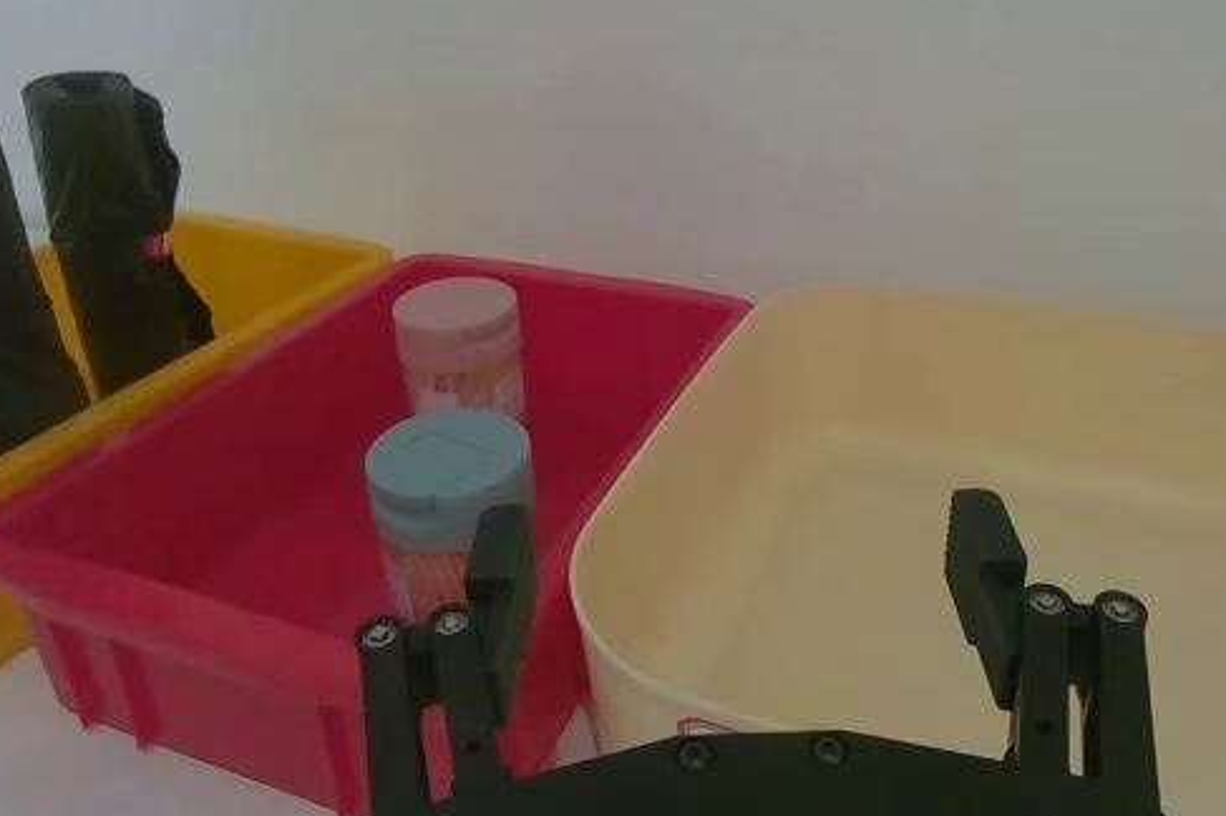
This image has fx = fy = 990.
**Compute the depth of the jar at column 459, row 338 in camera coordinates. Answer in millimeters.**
around 381 mm

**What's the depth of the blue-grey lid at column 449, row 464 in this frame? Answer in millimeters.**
around 294 mm

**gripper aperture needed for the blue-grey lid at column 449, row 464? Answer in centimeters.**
around 4.6 cm

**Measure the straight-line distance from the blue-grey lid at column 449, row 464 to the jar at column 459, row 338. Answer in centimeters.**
around 9.6 cm

